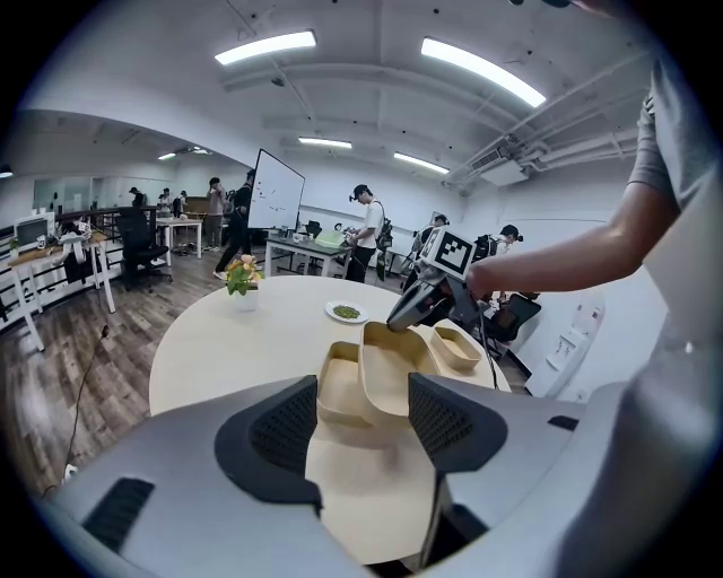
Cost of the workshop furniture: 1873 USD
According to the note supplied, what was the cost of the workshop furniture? 1873 USD
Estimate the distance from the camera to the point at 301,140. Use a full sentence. From where the picture was taken, the point at 301,140 is about 3.07m away.
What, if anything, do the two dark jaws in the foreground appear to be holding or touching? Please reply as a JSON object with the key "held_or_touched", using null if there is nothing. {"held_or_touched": "tan open-topped container"}
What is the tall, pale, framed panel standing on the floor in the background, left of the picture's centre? It is a whiteboard.
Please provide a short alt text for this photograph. A gripper's view of a round table in a busy workspace, with several people in the background.
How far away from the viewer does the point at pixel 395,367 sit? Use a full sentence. The depth of the point at pixel 395,367 is 0.27m.
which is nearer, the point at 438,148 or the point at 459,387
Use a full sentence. The nearer to the camera, of the point at 438,148 and the point at 459,387, is the point at 459,387.
